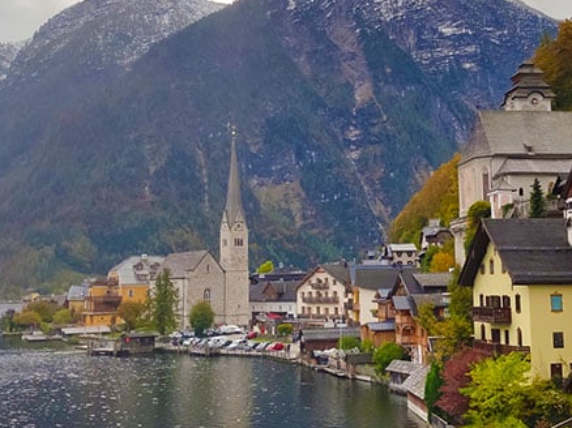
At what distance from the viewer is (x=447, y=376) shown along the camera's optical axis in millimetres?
50256

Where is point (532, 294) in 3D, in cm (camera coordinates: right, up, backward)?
(1504, -491, -4547)

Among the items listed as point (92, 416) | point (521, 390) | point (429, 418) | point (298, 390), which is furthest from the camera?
point (298, 390)

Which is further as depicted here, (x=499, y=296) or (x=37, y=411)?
(x=37, y=411)

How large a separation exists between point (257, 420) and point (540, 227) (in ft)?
90.5

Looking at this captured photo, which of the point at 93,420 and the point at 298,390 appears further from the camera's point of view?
the point at 298,390

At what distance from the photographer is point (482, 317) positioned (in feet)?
168

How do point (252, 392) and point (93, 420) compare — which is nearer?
point (93, 420)

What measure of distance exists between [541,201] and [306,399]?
28504 millimetres

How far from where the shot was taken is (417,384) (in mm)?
60335

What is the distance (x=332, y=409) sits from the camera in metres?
65.2

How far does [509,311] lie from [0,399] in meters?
51.8

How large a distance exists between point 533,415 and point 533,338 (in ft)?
15.1

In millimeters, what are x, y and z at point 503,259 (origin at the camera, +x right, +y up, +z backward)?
(13723, -2851, -47042)

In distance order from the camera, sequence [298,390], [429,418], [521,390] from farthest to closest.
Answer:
[298,390] > [429,418] > [521,390]

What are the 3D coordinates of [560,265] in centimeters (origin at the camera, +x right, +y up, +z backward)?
(1708, -321, -4615)

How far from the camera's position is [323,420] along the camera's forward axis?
6005 cm

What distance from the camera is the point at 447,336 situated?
190ft

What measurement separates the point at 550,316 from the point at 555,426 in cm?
662

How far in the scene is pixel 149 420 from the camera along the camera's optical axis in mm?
62866

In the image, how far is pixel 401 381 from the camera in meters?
73.4

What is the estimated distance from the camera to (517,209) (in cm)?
7757

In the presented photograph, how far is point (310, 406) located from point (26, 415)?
2464cm
